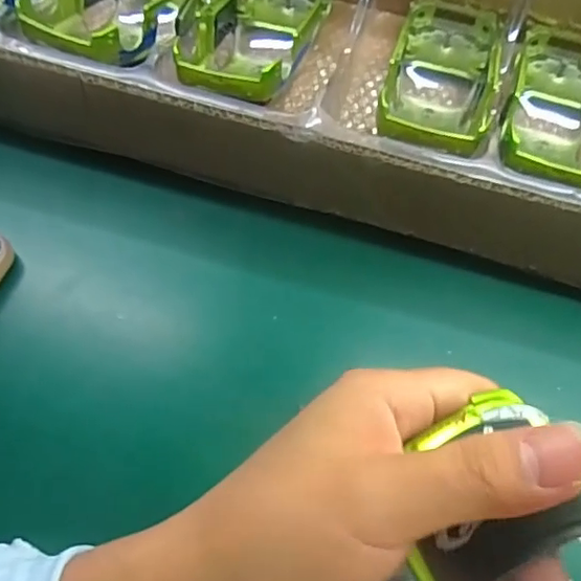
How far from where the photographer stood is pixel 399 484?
5.12 inches

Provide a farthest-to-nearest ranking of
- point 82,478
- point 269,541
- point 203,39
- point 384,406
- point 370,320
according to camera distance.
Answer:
point 203,39
point 370,320
point 82,478
point 384,406
point 269,541

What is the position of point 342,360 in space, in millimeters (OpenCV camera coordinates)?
(25, 34, 285)

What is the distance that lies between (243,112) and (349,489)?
0.196m

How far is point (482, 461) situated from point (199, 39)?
0.884 ft

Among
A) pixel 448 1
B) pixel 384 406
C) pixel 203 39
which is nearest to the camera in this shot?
pixel 384 406

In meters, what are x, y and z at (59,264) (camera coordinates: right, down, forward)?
(-0.114, -0.012, 0.295)

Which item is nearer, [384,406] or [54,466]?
[384,406]

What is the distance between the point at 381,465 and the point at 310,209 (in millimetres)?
194

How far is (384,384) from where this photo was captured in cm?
16.4

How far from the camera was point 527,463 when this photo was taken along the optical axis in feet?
0.427

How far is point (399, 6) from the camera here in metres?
0.373

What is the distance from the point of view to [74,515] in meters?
0.245

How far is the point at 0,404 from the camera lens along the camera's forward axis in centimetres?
26.6

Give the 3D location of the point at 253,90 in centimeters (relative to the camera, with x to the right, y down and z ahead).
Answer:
(-1.7, -9.3, 28.9)

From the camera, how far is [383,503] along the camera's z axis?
0.425 feet

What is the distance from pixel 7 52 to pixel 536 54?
28.2 cm

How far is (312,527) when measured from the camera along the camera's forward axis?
0.129 meters

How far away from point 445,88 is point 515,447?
0.870ft

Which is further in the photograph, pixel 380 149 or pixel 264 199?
pixel 264 199

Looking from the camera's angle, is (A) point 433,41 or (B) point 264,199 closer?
(B) point 264,199

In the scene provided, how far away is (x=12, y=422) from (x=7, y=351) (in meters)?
0.034

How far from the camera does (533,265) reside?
29.2 cm
